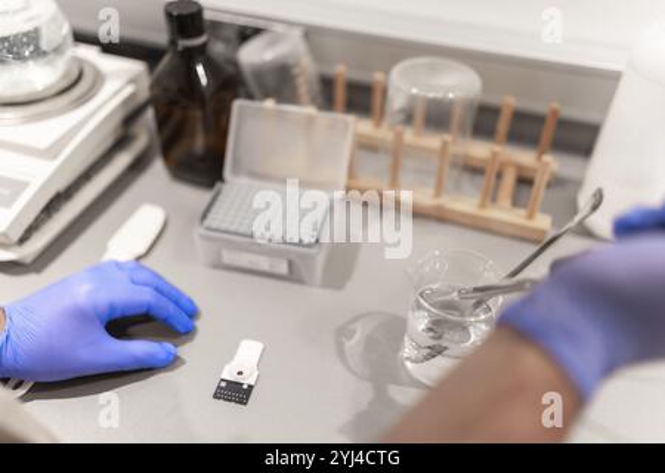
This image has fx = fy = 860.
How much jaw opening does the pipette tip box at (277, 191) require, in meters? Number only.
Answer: 0.101
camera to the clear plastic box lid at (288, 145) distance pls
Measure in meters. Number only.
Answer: 0.791
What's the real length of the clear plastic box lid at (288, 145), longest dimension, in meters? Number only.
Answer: 0.112
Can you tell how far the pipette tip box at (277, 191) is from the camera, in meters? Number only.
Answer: 0.777
